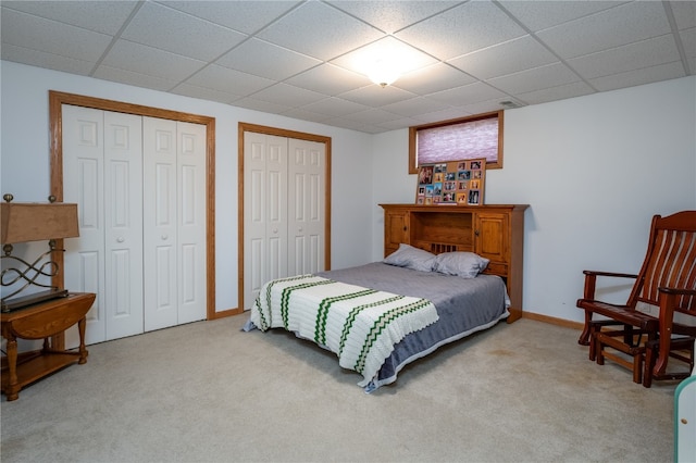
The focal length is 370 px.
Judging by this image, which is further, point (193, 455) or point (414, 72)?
point (414, 72)

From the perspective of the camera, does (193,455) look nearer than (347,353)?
Yes

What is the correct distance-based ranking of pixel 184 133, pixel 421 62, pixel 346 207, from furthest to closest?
1. pixel 346 207
2. pixel 184 133
3. pixel 421 62

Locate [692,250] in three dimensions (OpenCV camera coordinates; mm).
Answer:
(2750, 152, 2996)

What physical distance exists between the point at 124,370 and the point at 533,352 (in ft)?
10.9

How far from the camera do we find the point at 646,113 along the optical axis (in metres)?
3.41

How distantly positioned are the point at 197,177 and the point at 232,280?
1224 mm

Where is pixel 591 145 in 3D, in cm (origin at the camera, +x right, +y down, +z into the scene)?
(242, -86, 374)

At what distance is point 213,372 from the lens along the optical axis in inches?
112

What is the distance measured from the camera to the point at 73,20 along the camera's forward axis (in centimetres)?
229

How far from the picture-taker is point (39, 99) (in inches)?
120

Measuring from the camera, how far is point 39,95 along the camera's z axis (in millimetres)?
3051

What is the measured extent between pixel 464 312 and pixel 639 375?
4.19 ft

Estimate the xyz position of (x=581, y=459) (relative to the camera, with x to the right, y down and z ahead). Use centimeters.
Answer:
(117, 114, 188)

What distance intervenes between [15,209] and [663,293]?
4436 millimetres

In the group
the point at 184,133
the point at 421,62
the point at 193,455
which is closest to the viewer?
the point at 193,455

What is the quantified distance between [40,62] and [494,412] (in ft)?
13.6

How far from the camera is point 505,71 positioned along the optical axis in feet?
10.1

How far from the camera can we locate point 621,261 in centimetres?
361

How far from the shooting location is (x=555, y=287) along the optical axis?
405 cm

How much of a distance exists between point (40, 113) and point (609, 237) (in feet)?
17.0

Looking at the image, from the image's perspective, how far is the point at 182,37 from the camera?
8.23 ft

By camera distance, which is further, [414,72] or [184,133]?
[184,133]
